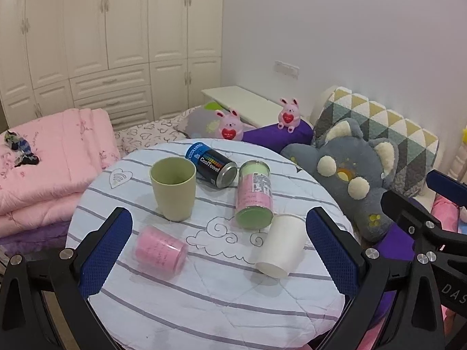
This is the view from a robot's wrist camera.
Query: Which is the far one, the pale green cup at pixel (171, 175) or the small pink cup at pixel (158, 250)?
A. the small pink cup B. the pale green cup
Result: B
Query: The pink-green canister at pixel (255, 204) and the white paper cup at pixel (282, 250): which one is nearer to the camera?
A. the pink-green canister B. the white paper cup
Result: B
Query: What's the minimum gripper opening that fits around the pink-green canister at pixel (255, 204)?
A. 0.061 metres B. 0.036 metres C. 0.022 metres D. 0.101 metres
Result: A
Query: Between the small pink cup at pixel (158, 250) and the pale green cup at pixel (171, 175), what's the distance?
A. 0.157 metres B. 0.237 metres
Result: A
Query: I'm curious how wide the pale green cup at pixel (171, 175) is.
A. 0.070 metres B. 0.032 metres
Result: A
